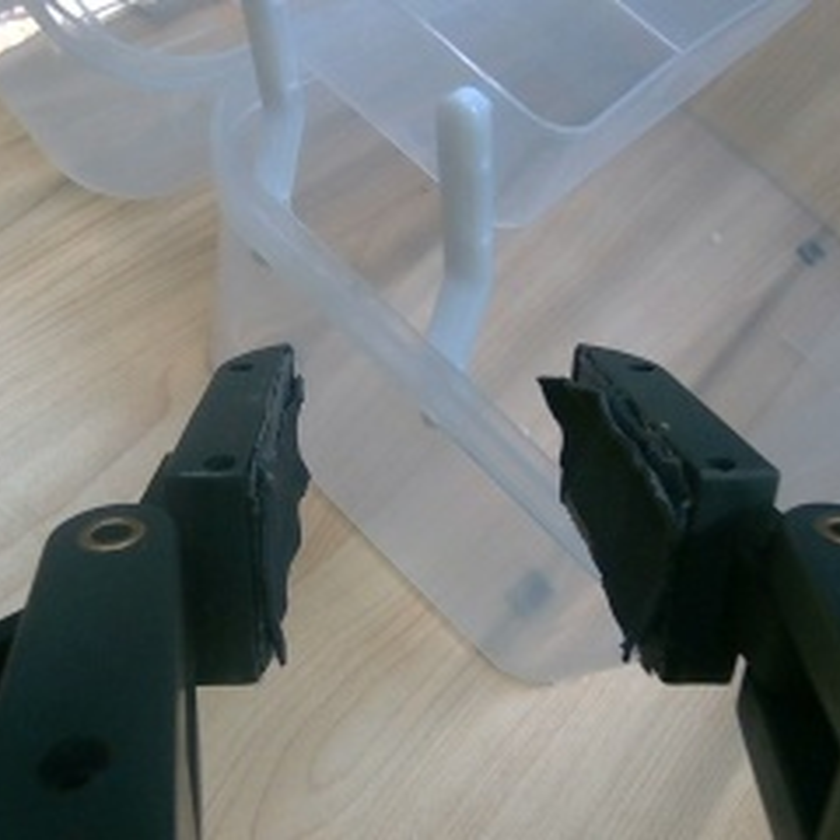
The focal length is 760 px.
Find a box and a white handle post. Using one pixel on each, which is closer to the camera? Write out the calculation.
Box: pixel (617, 316), depth ≈ 32.8 cm
White handle post: pixel (467, 225), depth ≈ 15.2 cm
Compare the depths: 15.2 < 32.8
Closer to the camera: white handle post
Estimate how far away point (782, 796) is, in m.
0.07
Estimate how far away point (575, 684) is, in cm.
25.1
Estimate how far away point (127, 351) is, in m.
0.26
